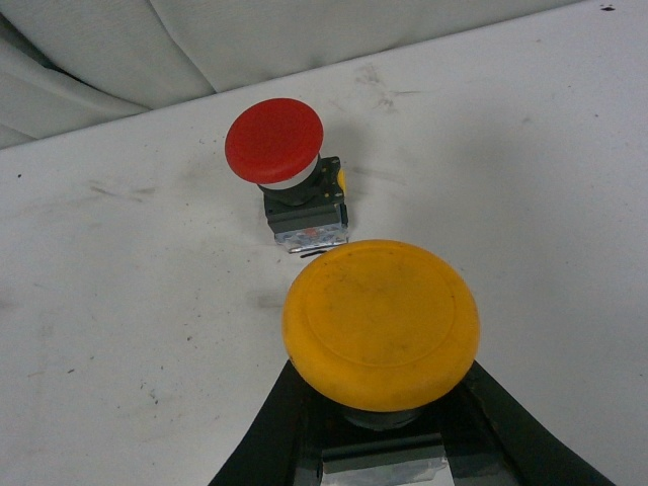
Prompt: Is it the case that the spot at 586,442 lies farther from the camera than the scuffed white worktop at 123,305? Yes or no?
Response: No.

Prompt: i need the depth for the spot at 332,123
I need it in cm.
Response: 24.1 centimeters.

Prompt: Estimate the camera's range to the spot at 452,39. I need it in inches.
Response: 9.8 inches.

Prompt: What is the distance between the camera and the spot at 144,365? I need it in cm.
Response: 20.4 centimeters.

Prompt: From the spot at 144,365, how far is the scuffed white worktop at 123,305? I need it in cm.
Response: 3.8 centimeters.

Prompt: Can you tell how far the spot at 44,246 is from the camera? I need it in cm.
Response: 25.1 centimeters.

